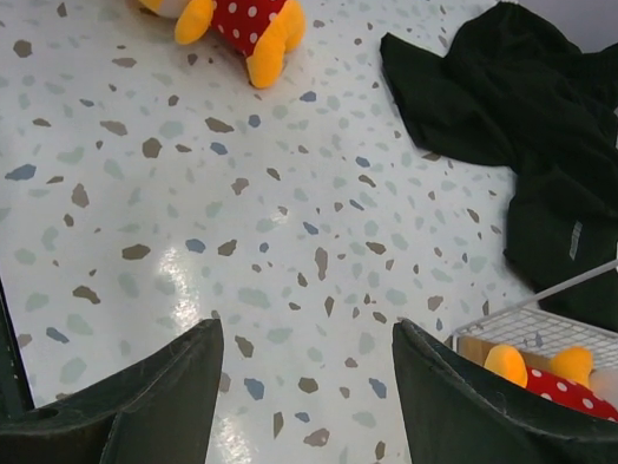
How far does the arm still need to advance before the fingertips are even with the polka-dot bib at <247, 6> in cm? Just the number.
35.9
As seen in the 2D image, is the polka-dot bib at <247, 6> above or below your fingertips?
above
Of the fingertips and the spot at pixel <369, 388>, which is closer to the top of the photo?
the fingertips
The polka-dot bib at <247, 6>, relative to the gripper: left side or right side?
left
